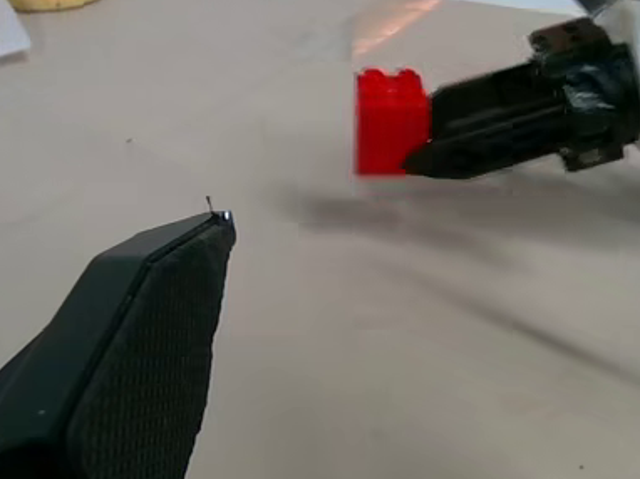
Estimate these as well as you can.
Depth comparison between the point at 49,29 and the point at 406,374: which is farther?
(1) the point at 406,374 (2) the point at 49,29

2

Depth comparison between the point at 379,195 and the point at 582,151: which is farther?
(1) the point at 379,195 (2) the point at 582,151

1

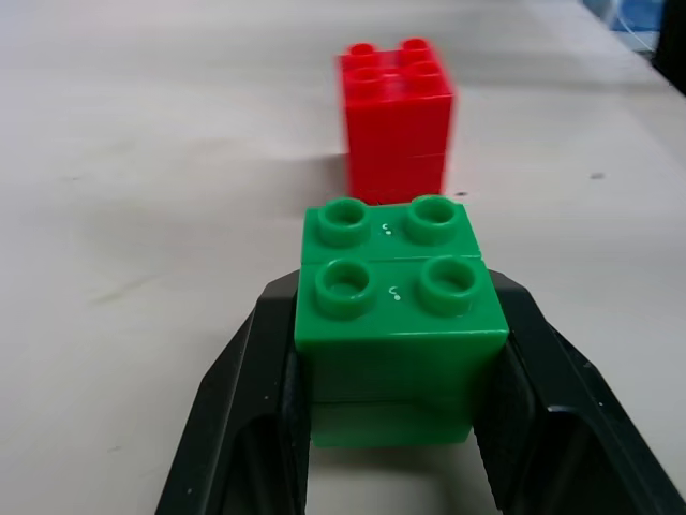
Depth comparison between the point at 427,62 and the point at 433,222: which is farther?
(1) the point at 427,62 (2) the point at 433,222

1

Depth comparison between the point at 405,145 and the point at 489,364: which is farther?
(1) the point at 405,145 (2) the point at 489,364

1

